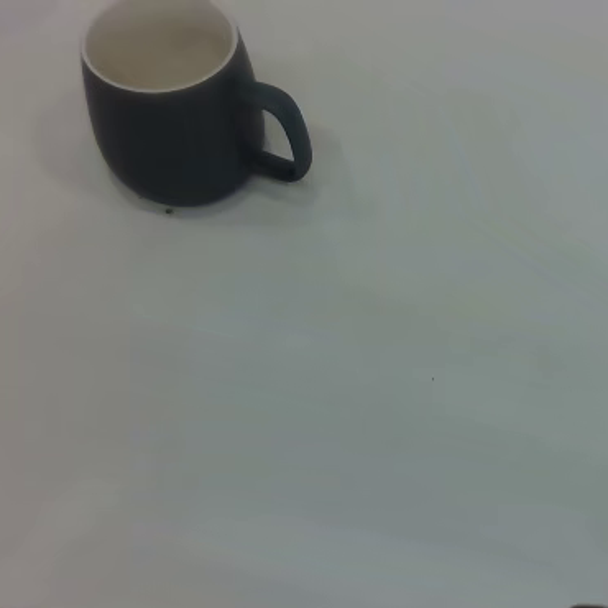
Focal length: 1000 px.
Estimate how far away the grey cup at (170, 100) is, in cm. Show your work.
Real span: about 9.2 cm
Edge pixels: (90, 122), (253, 78)
Apparent span = sqrt((253 - 90)^2 + (122 - 78)^2) = 169 px
Depth = focal length * real span / apparent span = 1000 * 9.2 / 169 = 54.4 cm
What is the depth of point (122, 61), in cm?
53.8
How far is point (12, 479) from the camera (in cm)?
49.1
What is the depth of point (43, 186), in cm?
57.8
